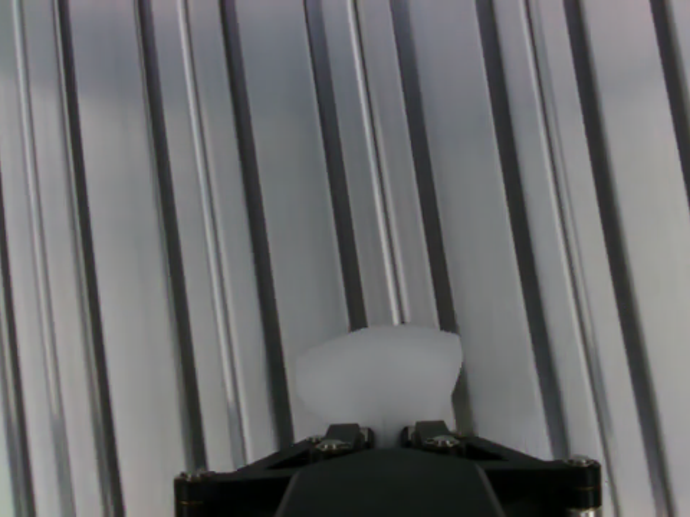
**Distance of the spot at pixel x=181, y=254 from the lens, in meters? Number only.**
0.305

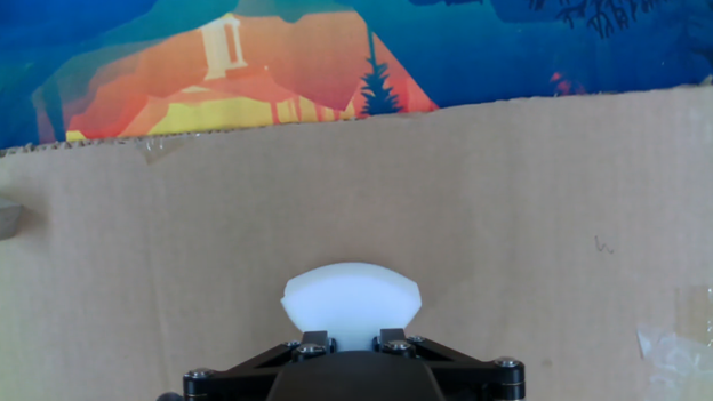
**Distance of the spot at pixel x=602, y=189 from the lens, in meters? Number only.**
0.283

